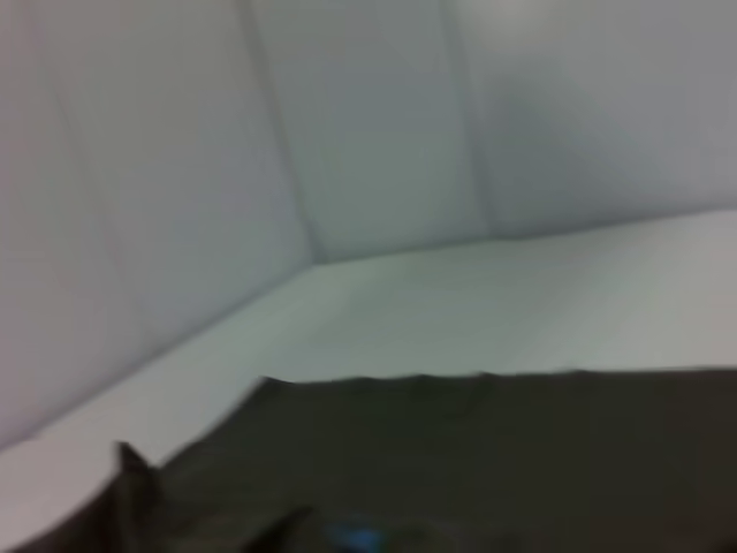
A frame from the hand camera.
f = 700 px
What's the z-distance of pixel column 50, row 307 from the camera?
0.894 meters.
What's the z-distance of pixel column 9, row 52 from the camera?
0.860 meters.
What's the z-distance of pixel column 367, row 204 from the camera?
1.160 meters.
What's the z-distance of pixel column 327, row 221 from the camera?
1.213 meters.
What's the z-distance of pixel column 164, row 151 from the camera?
1.017 meters.
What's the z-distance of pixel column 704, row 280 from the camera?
0.706 meters.
